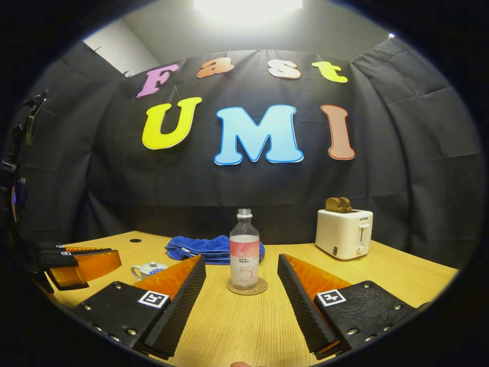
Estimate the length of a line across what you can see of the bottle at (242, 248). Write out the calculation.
Physical span ≈ 5.5 cm
Endpoints: (229, 248), (259, 248)
Span in the image = 259 - 229 = 30 px
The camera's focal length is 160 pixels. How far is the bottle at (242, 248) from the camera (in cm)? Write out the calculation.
Distance from the camera = focal length × physical span / span in the image = 160 × 5.5 / 30 = 29.3 cm
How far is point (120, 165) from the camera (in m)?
0.76
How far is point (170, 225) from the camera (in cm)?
68.9
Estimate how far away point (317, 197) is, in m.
0.60
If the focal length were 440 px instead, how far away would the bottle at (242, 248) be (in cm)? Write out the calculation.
Distance from the camera = focal length × physical span / span in the image = 440 × 5.5 / 30 = 80.7 cm
